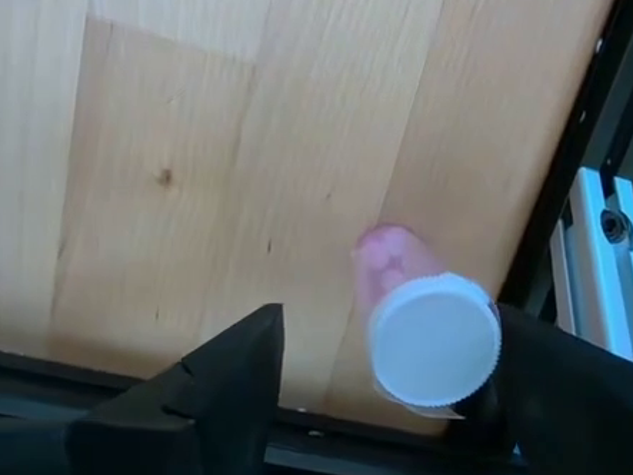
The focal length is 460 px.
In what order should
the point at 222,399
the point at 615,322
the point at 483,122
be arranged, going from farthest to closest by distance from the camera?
the point at 483,122
the point at 615,322
the point at 222,399

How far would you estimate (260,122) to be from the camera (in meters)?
0.139

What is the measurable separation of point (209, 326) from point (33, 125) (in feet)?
0.263

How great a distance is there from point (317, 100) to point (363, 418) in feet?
0.369

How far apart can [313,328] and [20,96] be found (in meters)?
0.112

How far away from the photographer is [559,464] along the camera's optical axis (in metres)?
0.071

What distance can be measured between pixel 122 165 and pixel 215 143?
0.029 meters

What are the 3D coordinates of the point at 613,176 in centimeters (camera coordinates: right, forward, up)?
(9.6, 14.4, 2.0)

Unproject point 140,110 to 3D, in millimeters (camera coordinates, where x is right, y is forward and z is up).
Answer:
(-51, 138, 37)

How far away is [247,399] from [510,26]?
126mm

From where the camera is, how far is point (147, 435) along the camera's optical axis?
4.9 cm

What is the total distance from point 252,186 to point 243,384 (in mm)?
79

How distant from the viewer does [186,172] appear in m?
0.143

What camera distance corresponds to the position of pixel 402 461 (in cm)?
15.4

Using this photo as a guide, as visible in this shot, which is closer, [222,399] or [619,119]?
[222,399]

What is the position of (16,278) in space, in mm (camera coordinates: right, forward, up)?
(-95, 150, -13)

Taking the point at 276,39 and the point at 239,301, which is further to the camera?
the point at 239,301

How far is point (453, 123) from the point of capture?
0.141 m

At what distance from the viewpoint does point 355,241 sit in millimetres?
150

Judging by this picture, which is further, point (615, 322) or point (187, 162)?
point (187, 162)

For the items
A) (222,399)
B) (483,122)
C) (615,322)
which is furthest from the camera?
(483,122)

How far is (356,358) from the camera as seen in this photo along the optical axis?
6.35 inches

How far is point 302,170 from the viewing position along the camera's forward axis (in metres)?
0.144
